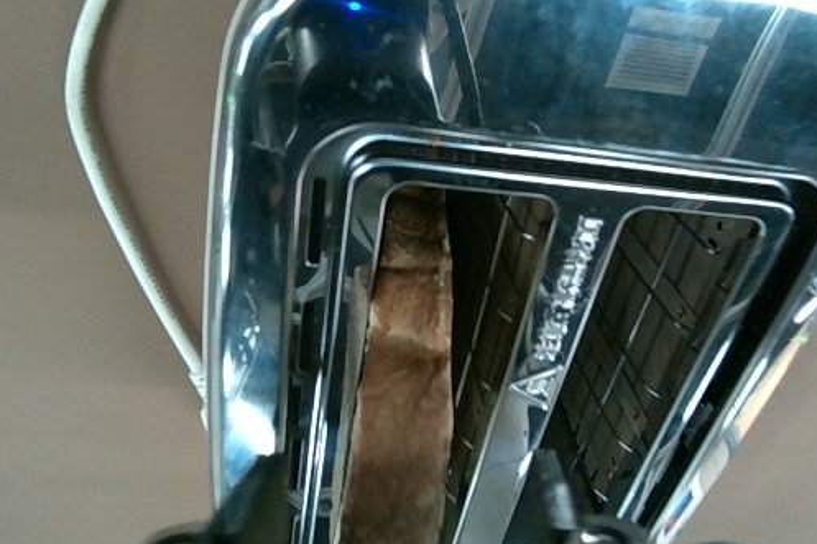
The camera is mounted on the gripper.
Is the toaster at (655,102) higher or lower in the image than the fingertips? higher
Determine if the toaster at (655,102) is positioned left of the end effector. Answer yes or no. no
